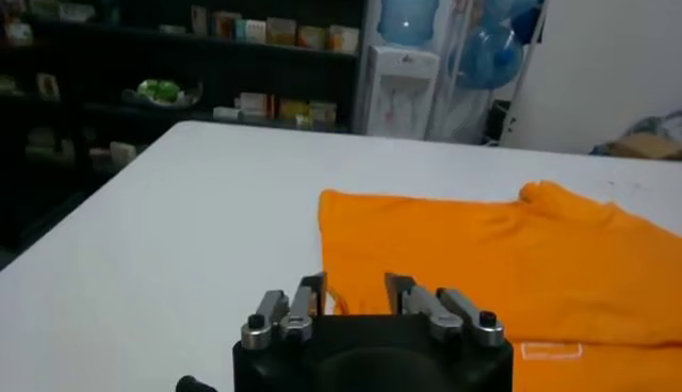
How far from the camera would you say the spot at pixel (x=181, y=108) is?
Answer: That's 178.6 cm.
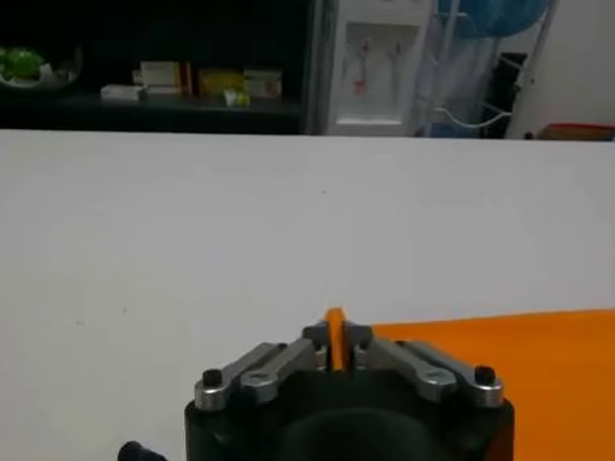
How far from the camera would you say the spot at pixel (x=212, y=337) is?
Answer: That's 21.8 cm.
